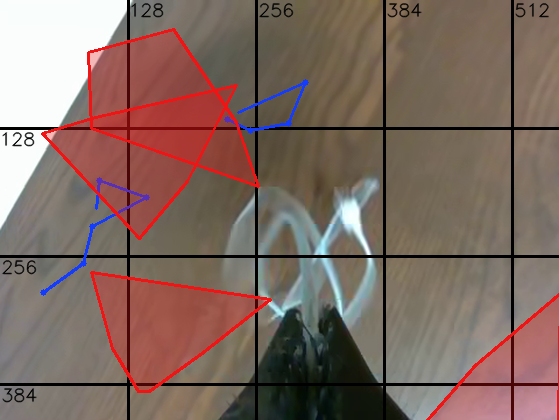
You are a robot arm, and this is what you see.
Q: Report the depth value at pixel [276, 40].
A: 40.2cm
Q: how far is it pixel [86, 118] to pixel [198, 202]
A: 19.8cm
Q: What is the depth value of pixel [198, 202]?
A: 39.5cm
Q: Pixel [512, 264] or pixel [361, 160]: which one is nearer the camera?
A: pixel [512, 264]
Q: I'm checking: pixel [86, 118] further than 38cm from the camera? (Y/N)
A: Y
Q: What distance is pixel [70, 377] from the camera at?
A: 40.4cm
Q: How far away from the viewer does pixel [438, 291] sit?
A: 30.2cm
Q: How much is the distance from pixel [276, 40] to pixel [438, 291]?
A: 29.8cm
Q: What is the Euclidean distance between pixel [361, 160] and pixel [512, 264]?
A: 15.2cm
